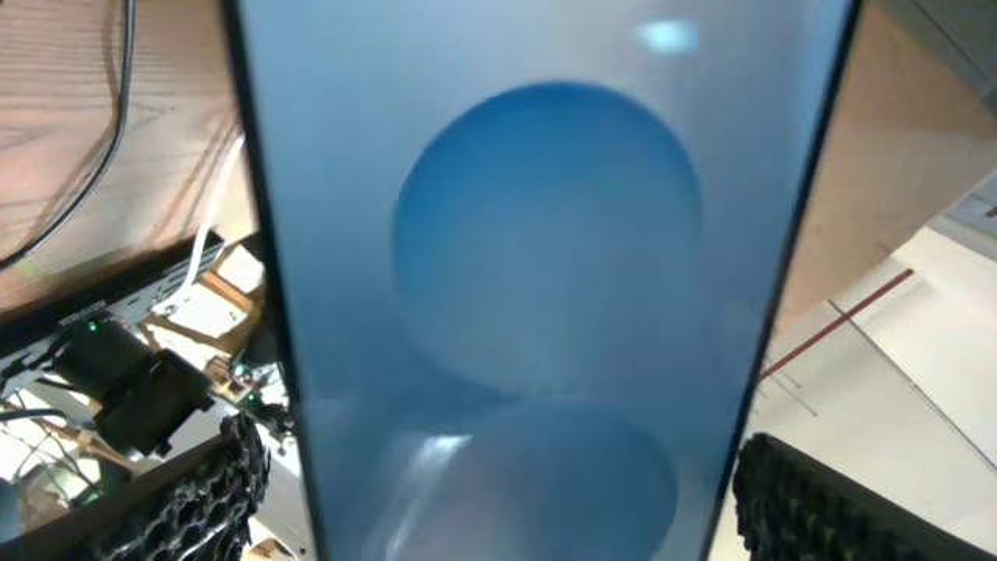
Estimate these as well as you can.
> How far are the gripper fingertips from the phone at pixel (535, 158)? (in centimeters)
Approx. 5.7 cm.
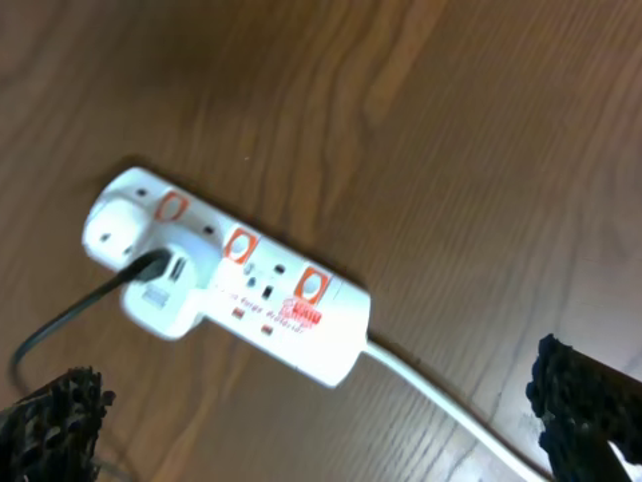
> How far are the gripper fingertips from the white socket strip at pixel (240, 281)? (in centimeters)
Approx. 19.5 cm.
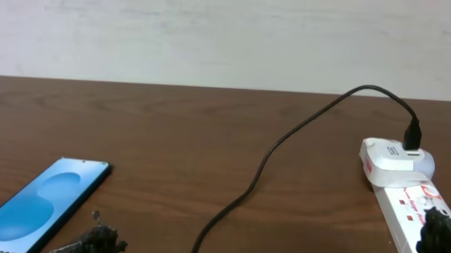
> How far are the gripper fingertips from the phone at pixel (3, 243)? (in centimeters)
Approx. 30.0 cm.
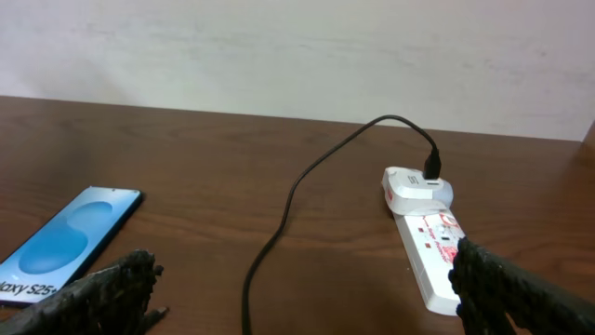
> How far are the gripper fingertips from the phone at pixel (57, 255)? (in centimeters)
Approx. 29.1 cm.
